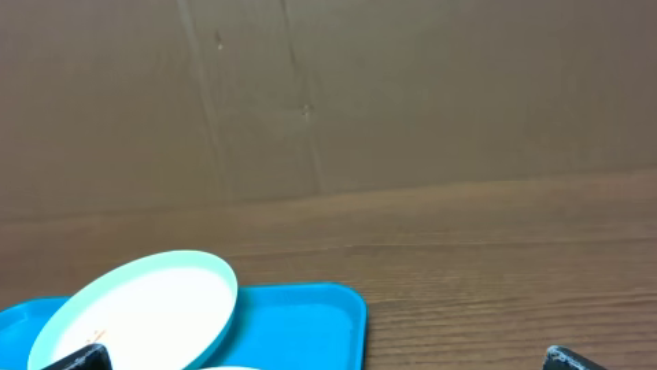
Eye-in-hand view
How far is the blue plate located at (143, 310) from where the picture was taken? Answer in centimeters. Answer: 43.9 cm
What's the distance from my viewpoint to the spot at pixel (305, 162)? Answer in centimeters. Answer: 65.2 cm
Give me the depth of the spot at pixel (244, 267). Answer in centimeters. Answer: 50.4 cm
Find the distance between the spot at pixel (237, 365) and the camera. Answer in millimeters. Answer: 358 mm
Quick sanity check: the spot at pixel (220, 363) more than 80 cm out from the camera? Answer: No
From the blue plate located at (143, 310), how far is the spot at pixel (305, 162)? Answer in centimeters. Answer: 30.7 cm
